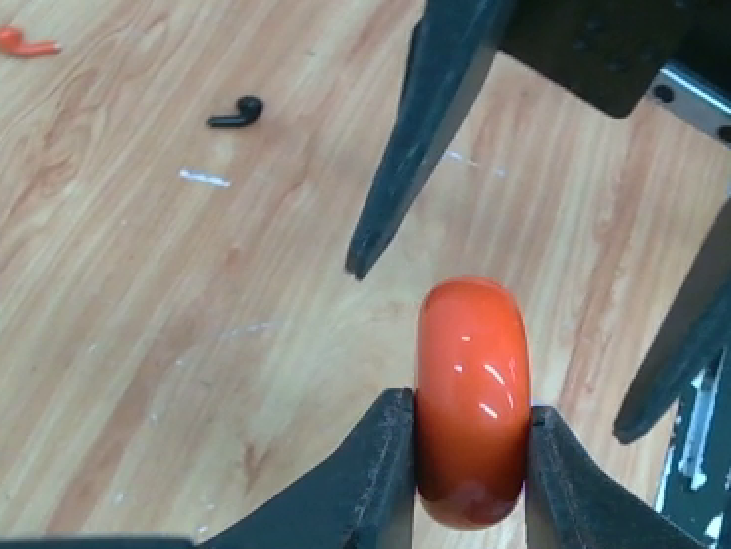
Operator: Based on this photo, what's the distance between point (692, 64) and point (133, 520)? (Unit: centimetres) Digits only.
Robot: 30.5
Operator: Please report the distance between the lens and point (692, 64). (Unit: centimetres) Digits only.
Robot: 18.9
Operator: Quick check: how far is point (672, 464) from point (712, 215)? (Unit: centimetres) Digits only.
Robot: 17.2
Operator: Tell me how far into the scene point (712, 215) sits, measured from the camera. (Unit: centimetres) Digits only.
Robot: 48.2
Operator: What distance separates point (710, 526) from point (18, 310)? (Unit: centimetres) Digits only.
Robot: 37.3
Operator: Estimate depth: point (133, 520). (Unit: centimetres) Digits only.
Robot: 36.4
Operator: How far is point (710, 526) from where the picture was taken? (Unit: centimetres) Digits only.
Robot: 39.6
